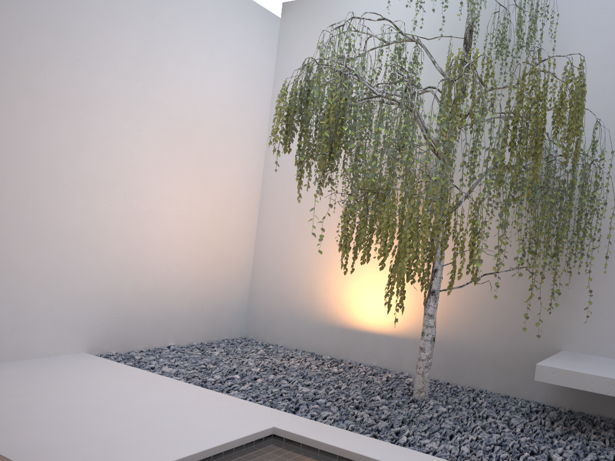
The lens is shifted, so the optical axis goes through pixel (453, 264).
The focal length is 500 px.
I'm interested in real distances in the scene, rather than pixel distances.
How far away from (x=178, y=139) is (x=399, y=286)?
2.91 m

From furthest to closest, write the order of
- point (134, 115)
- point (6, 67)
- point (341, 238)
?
point (134, 115), point (6, 67), point (341, 238)

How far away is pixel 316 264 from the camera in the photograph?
186 inches

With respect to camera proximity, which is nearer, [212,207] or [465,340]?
[465,340]

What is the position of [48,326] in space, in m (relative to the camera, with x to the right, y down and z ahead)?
(-2.80, 0.43, 3.53)

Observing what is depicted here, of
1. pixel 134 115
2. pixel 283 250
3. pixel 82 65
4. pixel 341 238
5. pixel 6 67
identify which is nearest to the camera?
pixel 341 238

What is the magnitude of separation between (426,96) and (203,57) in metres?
1.97

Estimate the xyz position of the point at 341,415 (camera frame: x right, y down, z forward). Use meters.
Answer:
(-0.64, 0.91, 3.05)

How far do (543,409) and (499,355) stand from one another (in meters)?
0.54

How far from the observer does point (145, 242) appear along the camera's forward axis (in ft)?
13.4

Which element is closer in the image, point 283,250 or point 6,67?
point 6,67

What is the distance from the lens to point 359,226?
9.74 ft

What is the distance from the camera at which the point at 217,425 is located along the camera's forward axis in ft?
8.53

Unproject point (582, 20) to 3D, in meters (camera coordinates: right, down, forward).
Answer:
(0.95, -1.81, 3.73)

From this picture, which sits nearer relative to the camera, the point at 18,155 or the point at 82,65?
the point at 18,155

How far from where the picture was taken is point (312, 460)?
2.40 meters

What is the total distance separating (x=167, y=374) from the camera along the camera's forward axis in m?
3.53

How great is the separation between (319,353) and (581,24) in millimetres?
3487

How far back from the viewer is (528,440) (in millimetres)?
2903

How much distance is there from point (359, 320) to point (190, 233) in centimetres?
168

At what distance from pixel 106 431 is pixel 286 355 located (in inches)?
83.5

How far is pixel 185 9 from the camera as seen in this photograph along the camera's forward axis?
13.7ft

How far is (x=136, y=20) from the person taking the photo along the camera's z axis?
3.84 m
